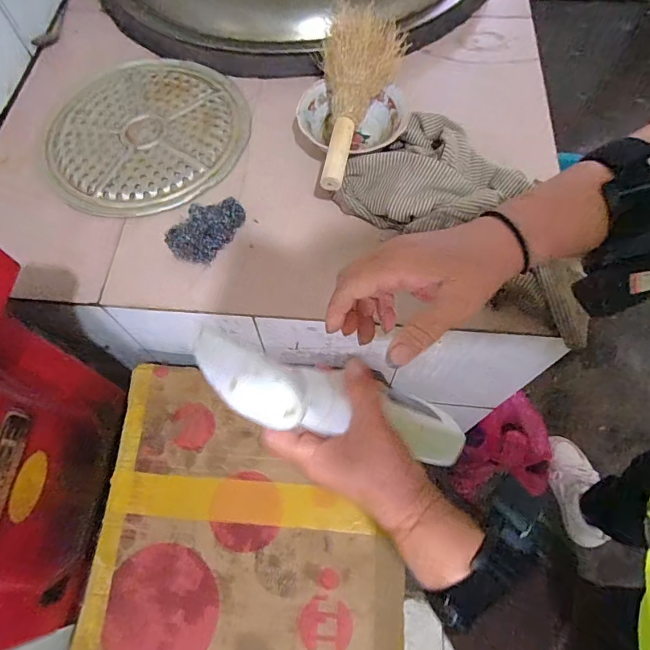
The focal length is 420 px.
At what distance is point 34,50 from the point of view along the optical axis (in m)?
0.739

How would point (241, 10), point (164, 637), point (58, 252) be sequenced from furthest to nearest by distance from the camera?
point (241, 10)
point (58, 252)
point (164, 637)

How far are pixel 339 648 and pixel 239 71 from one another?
0.856 m

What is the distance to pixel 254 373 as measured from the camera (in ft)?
0.743

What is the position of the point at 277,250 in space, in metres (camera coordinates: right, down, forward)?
(-0.066, -0.103, 0.583)

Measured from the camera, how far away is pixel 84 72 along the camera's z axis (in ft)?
2.343

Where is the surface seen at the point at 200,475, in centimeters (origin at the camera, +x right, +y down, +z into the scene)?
(-17.8, 21.4, 59.1)

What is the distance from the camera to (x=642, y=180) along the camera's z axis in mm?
255

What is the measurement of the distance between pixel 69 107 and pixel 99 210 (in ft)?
0.728

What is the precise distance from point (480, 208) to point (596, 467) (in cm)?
89.5

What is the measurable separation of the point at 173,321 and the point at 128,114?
362 millimetres

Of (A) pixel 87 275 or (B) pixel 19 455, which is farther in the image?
(A) pixel 87 275

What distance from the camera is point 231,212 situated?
0.543 meters

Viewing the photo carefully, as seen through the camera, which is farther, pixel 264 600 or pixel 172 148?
pixel 172 148

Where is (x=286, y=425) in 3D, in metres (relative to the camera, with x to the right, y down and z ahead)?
(-0.021, 0.054, 0.227)

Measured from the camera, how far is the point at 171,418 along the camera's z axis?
2.037 ft

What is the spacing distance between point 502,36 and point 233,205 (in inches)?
22.72

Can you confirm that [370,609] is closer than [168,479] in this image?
Yes

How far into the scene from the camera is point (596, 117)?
1687mm

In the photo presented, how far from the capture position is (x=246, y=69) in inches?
27.88

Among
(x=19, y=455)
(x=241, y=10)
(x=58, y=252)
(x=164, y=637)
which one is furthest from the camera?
(x=241, y=10)

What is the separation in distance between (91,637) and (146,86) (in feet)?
2.633

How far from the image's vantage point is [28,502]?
0.407 meters
